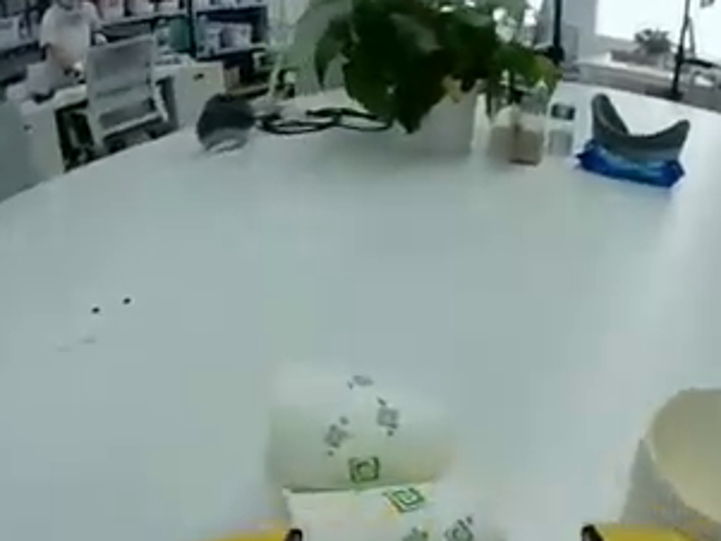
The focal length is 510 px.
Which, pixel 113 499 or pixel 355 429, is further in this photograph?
pixel 113 499

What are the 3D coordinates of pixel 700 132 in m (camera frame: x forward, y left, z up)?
(1.114, -0.905, 0.391)

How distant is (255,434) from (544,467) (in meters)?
0.179

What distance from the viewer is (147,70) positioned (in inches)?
105.11

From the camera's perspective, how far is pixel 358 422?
233 millimetres

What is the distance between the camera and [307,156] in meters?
0.847

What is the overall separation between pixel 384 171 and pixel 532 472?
0.561m

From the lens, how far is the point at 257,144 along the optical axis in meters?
0.934

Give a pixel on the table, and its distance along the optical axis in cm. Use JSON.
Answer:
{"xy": [20, 417], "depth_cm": 31.6}

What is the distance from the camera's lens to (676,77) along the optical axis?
240.4 cm

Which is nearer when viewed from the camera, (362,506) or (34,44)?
(362,506)

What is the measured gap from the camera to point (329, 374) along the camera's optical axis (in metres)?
0.258

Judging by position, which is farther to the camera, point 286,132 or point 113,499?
point 286,132

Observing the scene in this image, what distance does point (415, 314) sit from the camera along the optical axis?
414mm

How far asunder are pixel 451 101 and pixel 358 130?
0.273 metres

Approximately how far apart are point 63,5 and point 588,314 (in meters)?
4.299

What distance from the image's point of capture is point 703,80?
9.008ft

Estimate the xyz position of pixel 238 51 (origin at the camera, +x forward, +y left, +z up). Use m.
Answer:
(5.518, 1.514, 2.578)
